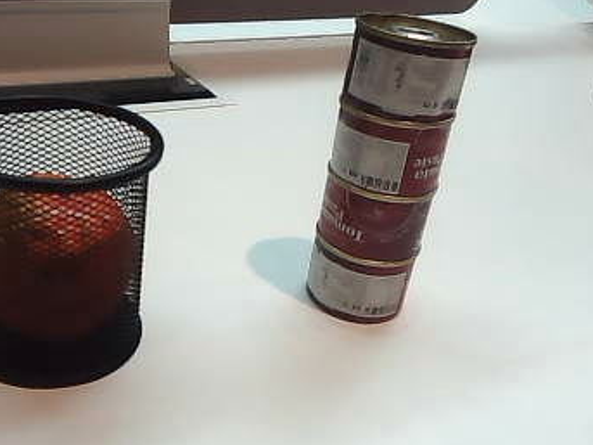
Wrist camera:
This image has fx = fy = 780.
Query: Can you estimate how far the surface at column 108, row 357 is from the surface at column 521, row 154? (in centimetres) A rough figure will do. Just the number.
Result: 42
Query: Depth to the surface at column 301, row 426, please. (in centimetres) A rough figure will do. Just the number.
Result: 33
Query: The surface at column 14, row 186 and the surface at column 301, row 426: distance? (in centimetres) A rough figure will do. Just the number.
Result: 15
